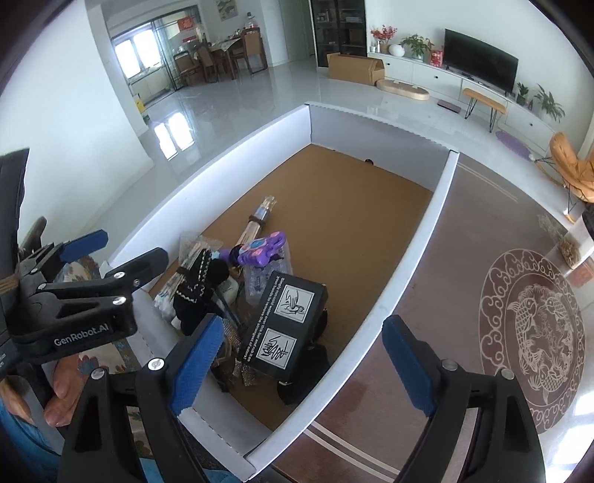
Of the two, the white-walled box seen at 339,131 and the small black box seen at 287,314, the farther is the white-walled box.
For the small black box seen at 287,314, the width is 6 centimetres.
